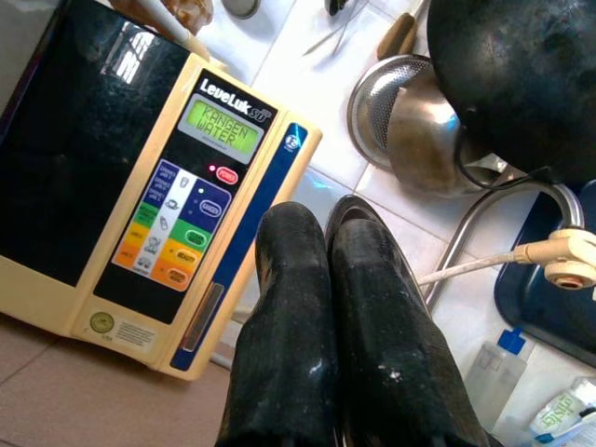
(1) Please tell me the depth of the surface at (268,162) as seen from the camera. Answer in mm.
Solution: 344 millimeters
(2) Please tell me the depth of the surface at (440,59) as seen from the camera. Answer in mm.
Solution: 412 millimeters
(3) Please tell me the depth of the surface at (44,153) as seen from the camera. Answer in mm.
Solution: 309 millimeters
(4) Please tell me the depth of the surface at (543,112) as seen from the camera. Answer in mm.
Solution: 388 millimeters
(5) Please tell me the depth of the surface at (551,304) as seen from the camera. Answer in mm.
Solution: 547 millimeters
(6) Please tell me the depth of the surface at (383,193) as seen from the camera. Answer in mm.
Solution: 552 millimeters
